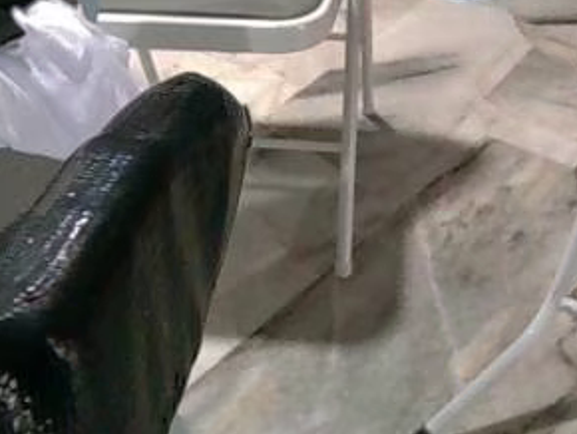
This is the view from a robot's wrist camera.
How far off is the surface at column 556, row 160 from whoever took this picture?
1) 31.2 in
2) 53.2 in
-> 2
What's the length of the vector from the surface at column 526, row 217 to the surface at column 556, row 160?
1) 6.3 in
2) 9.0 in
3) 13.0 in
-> 1
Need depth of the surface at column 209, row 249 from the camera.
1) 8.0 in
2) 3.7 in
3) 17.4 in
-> 2
